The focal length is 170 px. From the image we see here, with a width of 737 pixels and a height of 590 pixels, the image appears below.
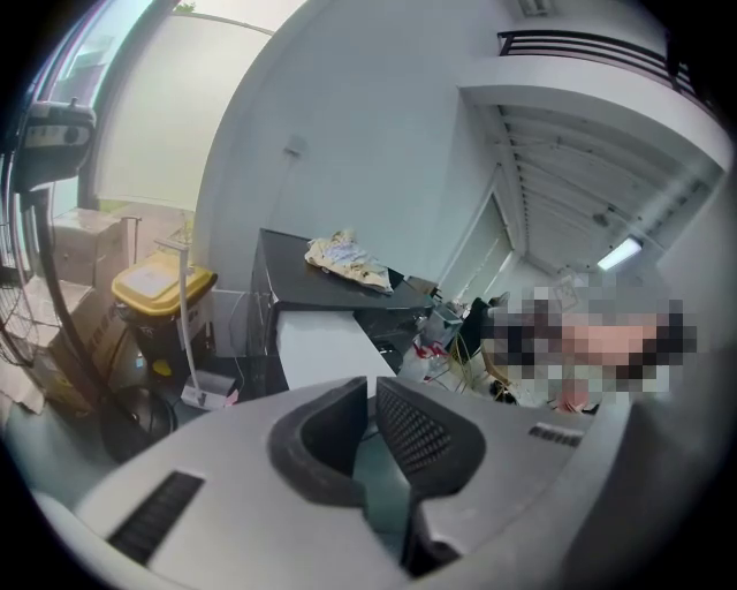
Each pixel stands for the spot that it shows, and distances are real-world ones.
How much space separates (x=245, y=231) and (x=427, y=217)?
1355 millimetres

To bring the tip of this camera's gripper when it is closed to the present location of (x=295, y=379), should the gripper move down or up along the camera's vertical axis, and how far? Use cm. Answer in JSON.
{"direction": "down", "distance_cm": 8.2}

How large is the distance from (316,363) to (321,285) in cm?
19.8

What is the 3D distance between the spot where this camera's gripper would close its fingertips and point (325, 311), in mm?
282

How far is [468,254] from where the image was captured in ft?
8.590

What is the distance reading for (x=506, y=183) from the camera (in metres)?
1.794

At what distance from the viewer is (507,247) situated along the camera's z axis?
3.627 m

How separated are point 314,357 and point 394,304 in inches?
11.16

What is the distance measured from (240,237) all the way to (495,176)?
2605 mm

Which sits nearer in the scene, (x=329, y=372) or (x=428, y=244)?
(x=329, y=372)

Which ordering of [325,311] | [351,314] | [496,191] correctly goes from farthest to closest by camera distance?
[496,191], [351,314], [325,311]

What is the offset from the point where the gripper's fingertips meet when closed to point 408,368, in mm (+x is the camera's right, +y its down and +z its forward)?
(274, 484, 1048)

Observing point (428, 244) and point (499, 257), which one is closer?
point (428, 244)

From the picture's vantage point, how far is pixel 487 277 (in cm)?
394.7

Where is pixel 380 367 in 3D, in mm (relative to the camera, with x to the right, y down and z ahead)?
(23, 142, 316)

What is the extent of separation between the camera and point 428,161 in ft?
3.509

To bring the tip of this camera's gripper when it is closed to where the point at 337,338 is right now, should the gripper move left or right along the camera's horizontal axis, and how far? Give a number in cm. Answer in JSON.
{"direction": "left", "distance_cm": 6.8}

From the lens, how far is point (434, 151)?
3.400 ft

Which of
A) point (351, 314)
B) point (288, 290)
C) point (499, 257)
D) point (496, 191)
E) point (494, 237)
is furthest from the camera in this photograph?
point (499, 257)

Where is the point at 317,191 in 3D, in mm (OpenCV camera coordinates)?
(-278, -549, 841)

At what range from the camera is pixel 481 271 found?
3.495 metres

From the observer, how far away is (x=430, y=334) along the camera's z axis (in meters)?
1.699

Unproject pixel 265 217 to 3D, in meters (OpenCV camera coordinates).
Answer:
(-0.529, -0.389, 0.771)

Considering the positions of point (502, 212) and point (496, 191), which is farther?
point (502, 212)

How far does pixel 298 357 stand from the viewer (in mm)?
263

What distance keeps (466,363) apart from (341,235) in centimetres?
284.2

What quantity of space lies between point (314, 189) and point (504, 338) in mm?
1016
